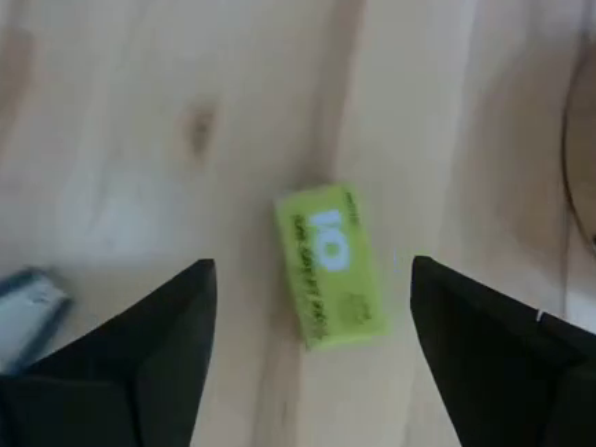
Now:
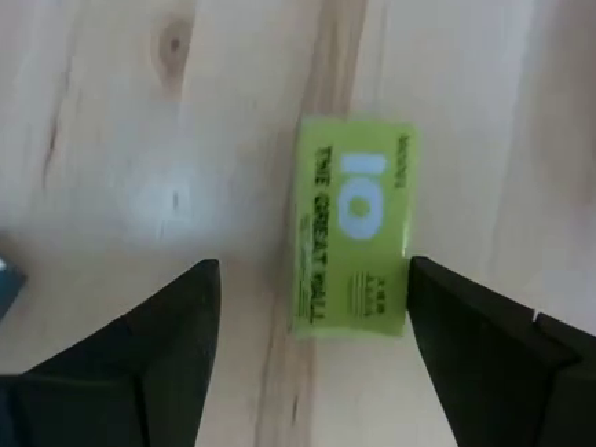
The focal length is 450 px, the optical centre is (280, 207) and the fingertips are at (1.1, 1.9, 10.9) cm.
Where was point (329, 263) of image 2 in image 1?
[321, 292]
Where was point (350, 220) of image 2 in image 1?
[328, 259]
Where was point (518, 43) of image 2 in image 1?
[449, 139]
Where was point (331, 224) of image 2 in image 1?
[315, 264]
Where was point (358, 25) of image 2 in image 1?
[338, 121]
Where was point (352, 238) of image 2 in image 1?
[332, 270]
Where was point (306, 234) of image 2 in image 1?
[299, 278]
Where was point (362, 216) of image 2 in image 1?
[335, 255]
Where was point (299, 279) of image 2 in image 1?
[302, 310]
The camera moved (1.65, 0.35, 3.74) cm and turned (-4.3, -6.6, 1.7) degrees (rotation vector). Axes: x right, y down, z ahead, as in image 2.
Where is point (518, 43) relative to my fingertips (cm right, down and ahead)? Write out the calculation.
Same point in image 1: (449, 139)
Lens distortion: small
Without the rotation = (449, 139) rotated by (4.3, 6.6, -1.7) degrees = (511, 93)
Disparity in y = 93 - 43 = 50 px
Pixels from centre = 93 - 207 = -114 px
Depth = (focal length * move down - pixels from centre * move ahead) / disparity = (450 * 0.35 - (-114) * 3.74) / 50 = (157.5 - (-426.36)) / 50 = 583.86 / 50 = 11.7 cm
Right of the camera = (x - centre x) * depth / focal length = (518 - 280) * 11.7 / 450 = 6.2 cm
Down from the camera = (y - centre y) * depth / focal length = (43 - 207) * 11.7 / 450 = -4.3 cm
From the fingertips = (right, down, depth) - fingertips = (6.2, -4.3, 11.7) - (1.1, 1.9, 10.9) = (5.1, -6.2, 0.8) cm
Between the fingers? no
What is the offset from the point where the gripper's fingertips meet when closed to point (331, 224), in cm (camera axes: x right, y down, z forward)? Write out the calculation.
Same point in image 1: (315, 264)
Lens distortion: small
Without the rotation = (315, 264) rotated by (4.3, 6.6, -1.7) degrees = (369, 229)
Disparity in x = 369 - 331 = 38 px
Pixels from centre = 369 - 280 = 89 px
Depth = (focal length * move right - pixels from centre * move ahead) / disparity = (450 * 1.65 - 89 * 3.74) / 38 = (742.5 - 332.86) / 38 = 409.64 / 38 = 10.8 cm
Right of the camera = (x - centre x) * depth / focal length = (331 - 280) * 10.8 / 450 = 1.2 cm
Down from the camera = (y - centre y) * depth / focal length = (224 - 207) * 10.8 / 450 = 0.4 cm
From the fingertips = (right, down, depth) - fingertips = (1.2, 0.4, 10.8) - (1.1, 1.9, 10.9) = (0.1, -1.5, -0.1) cm
Between the fingers? maybe
